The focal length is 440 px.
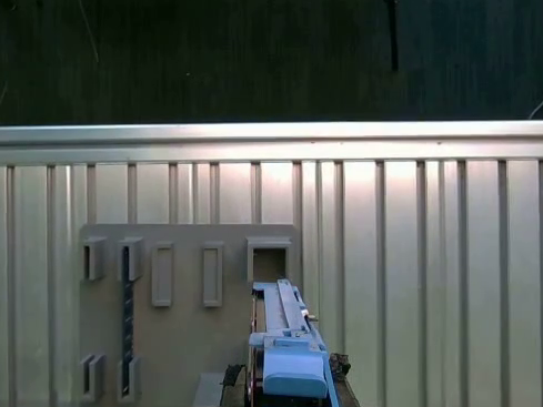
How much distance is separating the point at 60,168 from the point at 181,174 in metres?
0.117

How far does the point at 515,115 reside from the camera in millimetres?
1265

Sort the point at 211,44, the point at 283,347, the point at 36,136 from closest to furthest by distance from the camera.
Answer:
1. the point at 283,347
2. the point at 36,136
3. the point at 211,44

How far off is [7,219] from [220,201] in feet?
0.678

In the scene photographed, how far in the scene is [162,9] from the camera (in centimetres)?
123.3

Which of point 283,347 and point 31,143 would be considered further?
point 31,143

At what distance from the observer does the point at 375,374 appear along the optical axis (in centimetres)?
42.4

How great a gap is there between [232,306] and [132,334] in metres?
0.097

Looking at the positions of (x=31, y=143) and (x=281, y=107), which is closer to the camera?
(x=31, y=143)

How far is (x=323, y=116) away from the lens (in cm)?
124.2

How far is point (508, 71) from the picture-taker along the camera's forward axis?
1266mm

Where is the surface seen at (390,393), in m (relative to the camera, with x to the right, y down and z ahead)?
(0.114, 0.182, 0.425)

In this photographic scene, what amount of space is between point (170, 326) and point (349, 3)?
3.699 ft

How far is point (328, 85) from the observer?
1.243 meters

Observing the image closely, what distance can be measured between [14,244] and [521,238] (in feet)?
1.601

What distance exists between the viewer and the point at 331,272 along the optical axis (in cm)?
42.3

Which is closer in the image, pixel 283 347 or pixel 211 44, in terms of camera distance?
pixel 283 347

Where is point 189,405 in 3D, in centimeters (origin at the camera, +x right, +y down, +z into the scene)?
(-7.7, 19.0, 41.0)

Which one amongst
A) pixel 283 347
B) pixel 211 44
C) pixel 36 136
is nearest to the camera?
pixel 283 347

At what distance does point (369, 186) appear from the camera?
1.392 ft

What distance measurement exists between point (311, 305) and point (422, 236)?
0.125 metres

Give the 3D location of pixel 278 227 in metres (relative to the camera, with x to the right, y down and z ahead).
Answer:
(0.006, 0.023, 0.414)

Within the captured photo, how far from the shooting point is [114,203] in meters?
0.415
